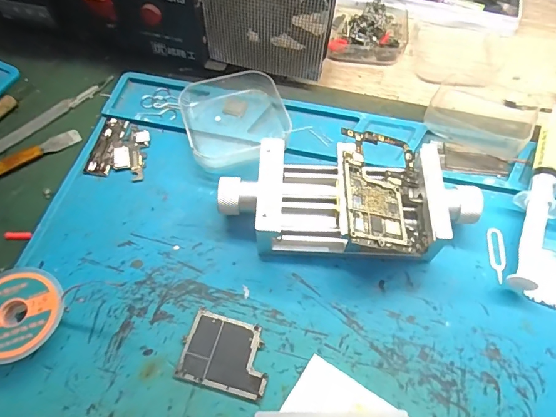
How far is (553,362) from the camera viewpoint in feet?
0.653

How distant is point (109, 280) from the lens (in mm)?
217

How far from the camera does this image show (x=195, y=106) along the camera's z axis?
26.9 cm

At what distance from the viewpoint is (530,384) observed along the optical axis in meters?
0.194

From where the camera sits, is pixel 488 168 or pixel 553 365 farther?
pixel 488 168

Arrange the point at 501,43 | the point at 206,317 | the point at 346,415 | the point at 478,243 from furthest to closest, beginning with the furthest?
1. the point at 501,43
2. the point at 478,243
3. the point at 206,317
4. the point at 346,415

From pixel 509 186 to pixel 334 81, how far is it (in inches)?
5.39

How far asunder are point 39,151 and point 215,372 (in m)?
0.178

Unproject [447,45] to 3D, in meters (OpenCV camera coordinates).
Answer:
(0.130, -0.125, 0.311)

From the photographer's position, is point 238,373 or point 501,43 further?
point 501,43

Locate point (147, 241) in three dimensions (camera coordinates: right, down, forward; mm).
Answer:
(-73, 19, 229)

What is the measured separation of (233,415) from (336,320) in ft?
0.218

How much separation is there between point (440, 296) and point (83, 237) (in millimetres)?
199

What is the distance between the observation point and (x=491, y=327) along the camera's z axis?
0.680 ft

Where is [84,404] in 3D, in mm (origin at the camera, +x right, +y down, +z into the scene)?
(-90, 91, 189)

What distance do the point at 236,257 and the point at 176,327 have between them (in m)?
0.048

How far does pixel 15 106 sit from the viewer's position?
0.272 m

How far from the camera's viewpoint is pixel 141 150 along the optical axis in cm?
25.5

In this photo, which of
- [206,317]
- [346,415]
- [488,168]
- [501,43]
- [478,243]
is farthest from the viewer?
[501,43]

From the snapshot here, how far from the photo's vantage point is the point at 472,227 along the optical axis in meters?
0.234

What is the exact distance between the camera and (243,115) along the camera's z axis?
26.8 cm

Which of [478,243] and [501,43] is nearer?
[478,243]

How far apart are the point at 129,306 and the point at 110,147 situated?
0.103 metres
